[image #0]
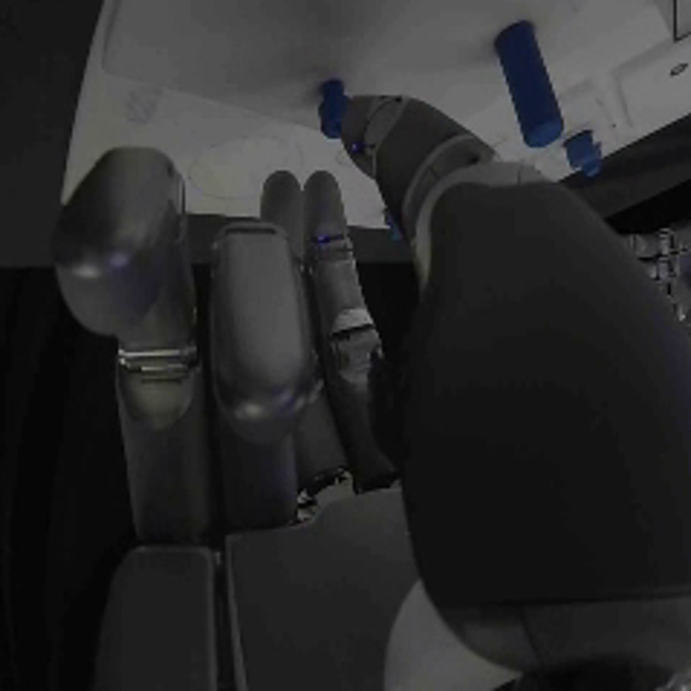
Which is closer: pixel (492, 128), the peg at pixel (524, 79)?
peg at pixel (524, 79)
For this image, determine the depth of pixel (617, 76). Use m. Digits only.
0.169
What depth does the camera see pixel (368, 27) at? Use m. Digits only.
0.104
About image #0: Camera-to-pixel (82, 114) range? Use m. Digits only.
0.124
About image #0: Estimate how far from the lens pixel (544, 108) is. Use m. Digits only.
0.111
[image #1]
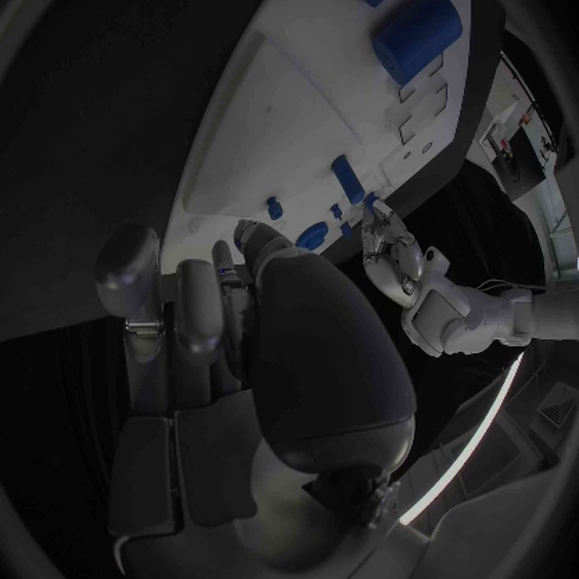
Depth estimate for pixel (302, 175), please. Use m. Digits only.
0.153
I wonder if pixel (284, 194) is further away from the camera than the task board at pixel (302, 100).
Yes.
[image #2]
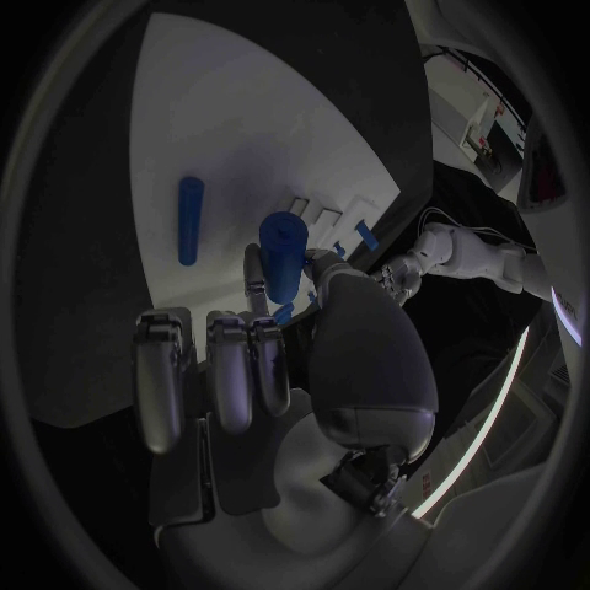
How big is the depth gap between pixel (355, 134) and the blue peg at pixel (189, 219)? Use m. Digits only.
0.032
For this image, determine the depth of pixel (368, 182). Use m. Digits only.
0.172
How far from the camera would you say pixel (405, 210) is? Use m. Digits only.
0.386
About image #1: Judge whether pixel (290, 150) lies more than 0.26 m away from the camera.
No.
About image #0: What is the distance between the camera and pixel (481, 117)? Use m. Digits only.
0.193
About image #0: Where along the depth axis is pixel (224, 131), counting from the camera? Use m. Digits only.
0.160
